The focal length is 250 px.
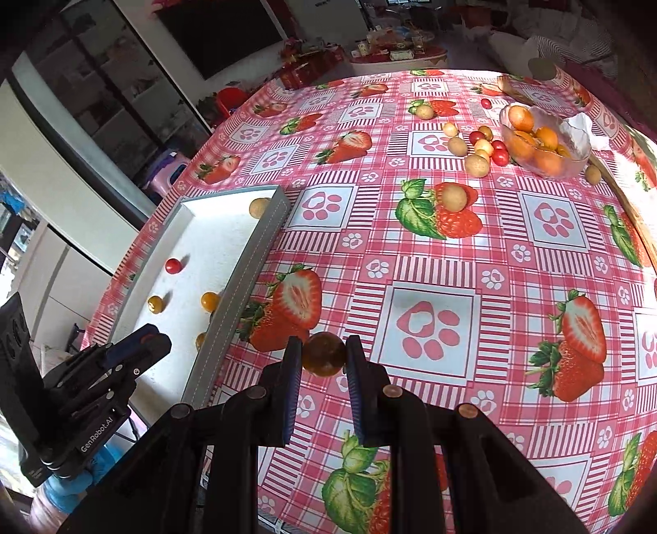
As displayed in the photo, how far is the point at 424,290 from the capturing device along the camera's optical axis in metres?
0.184

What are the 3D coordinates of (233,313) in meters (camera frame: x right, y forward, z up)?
(-0.082, 0.225, -0.031)

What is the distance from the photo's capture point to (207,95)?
1.744m

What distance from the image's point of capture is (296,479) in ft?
0.470

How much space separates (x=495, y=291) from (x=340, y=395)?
0.461 ft

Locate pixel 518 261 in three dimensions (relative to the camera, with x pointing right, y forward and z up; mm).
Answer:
(162, 161, 16)

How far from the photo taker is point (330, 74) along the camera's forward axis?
2426mm

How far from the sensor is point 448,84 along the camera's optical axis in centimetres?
34.8

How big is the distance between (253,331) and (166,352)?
8.2 cm

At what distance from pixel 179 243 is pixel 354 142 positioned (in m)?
0.305

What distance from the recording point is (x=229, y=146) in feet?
1.484

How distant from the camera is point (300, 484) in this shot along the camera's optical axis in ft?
0.459

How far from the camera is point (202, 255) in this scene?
0.306 metres

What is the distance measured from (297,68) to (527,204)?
325.7 centimetres

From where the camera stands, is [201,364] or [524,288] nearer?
[524,288]

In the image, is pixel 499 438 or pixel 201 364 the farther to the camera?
pixel 201 364

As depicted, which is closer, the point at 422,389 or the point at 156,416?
the point at 422,389

